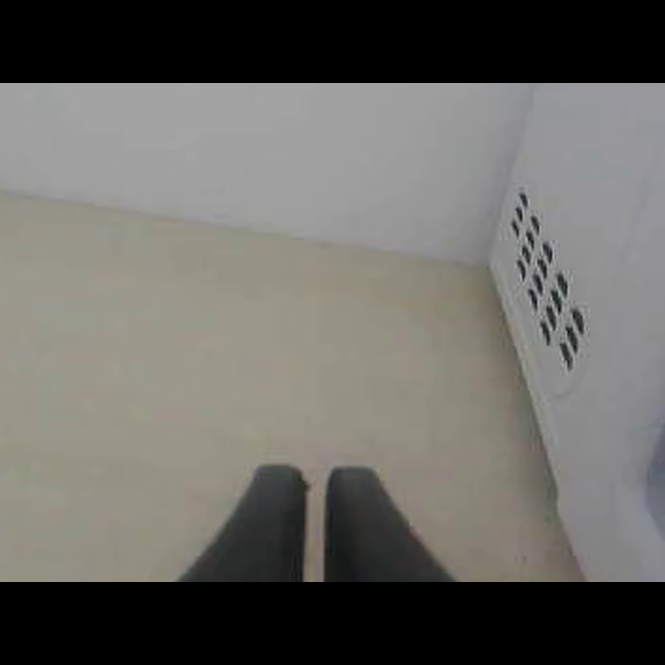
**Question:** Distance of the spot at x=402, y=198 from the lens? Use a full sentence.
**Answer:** The camera is separated from the spot at x=402, y=198 by 66.5 cm.

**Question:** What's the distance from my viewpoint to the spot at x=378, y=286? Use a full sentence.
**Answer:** Seen from the camera, the spot at x=378, y=286 lies at a depth of 64.5 cm.

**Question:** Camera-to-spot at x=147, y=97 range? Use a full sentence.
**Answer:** The distance from the camera to the spot at x=147, y=97 is 63.2 cm.

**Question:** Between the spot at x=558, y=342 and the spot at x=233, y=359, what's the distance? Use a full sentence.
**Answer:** The spot at x=558, y=342 and the spot at x=233, y=359 sit about 18.3 cm from each other.

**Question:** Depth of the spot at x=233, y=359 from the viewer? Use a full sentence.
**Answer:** Measured from the camera, the spot at x=233, y=359 is 53.3 cm away.

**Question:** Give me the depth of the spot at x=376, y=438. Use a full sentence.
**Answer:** The camera depth at the spot at x=376, y=438 is 48.8 cm.

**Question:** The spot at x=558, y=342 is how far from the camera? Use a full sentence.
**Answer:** The depth of the spot at x=558, y=342 is 47.9 cm.

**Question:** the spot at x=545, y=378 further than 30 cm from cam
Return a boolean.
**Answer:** true

